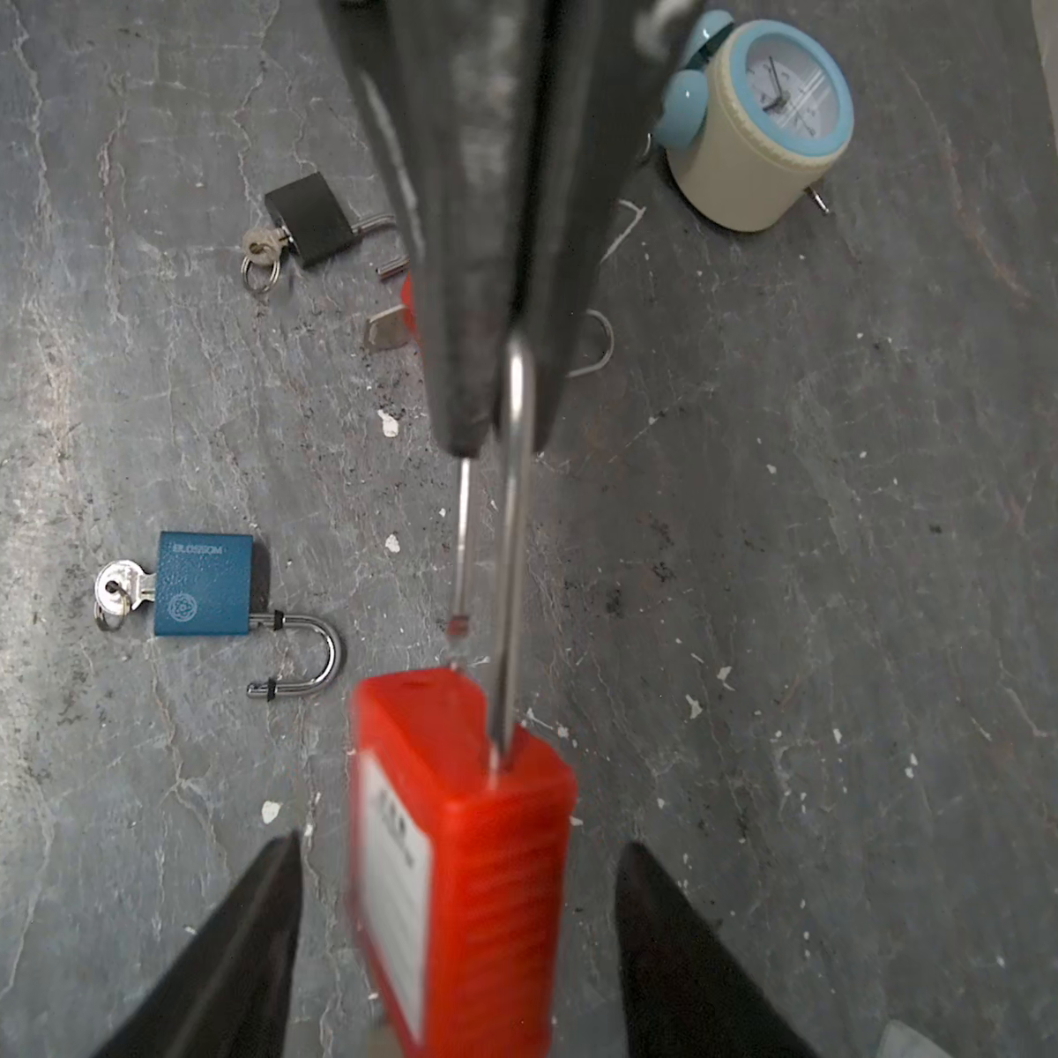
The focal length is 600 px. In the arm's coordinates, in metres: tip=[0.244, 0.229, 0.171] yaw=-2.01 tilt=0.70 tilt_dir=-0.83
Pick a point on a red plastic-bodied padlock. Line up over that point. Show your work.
Red plastic-bodied padlock: at (462, 831)
Going straight down, the gripper lands at: (451, 867)
Gap right in the picture ≈ -0.005 m
Gap up in the picture ≈ 0.011 m
Picture right, in the arm's axes = (cos(yaw), sin(yaw)) = (cos(-2.01), sin(-2.01)) = (-0.425, -0.905)
Picture up, in the arm's axes = (-sin(yaw), cos(yaw)) = (0.905, -0.425)
Move = gap right · picture right + gap up · picture up = -0.005 · (-0.425, -0.905) + 0.011 · (0.905, -0.425) = (0.012, 0.000) m
New position = tip + move = (0.244, 0.229) + (0.012, 0.000) = (0.256, 0.229) m
Distance to move = √(0.012² + 0.000²) = 0.012 m
Lined up before moving (within 0.02 m)? 0.012 < 0.02, so yes
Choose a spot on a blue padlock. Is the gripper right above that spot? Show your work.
Blue padlock: at (197, 592)
Going straight down, the gripper lands at: (451, 867)
Gap right in the picture ≈ -0.052 m
Gap up in the picture ≈ 0.050 m
Picture right, in the arm's axes = (cos(yaw), sin(yaw)) = (cos(-2.01), sin(-2.01)) = (-0.425, -0.905)
Picture up, in the arm's axes = (-sin(yaw), cos(yaw)) = (0.905, -0.425)
Move = gap right · picture right + gap up · picture up = -0.052 · (-0.425, -0.905) + 0.050 · (0.905, -0.425) = (0.067, 0.026) m
New position = tip + move = (0.244, 0.229) + (0.067, 0.026) = (0.311, 0.255) m
Distance to move = √(0.067² + 0.026²) = 0.072 m
Lined up (within 0.02 m)? 0.072 ≥ 0.02, so no
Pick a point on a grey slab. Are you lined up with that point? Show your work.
Grey slab: at (826, 490)
Going straight down, the gripper lands at: (451, 867)
Gap right in the picture ≈ 0.276 m
Gap up in the picture ≈ 0.111 m
Picture right, in the arm's axes = (cos(yaw), sin(yaw)) = (cos(-2.01), sin(-2.01)) = (-0.425, -0.905)
Picture up, in the arm's axes = (-sin(yaw), cos(yaw)) = (0.905, -0.425)
Move = gap right · picture right + gap up · picture up = 0.276 · (-0.425, -0.905) + 0.111 · (0.905, -0.425) = (-0.017, -0.297) m
New position = tip + move = (0.244, 0.229) + (-0.017, -0.297) = (0.227, -0.068) m
Distance to move = √((-0.017)² + (-0.297)²) = 0.297 m
Lined up (within 0.02 m)? 0.297 ≥ 0.02, so no
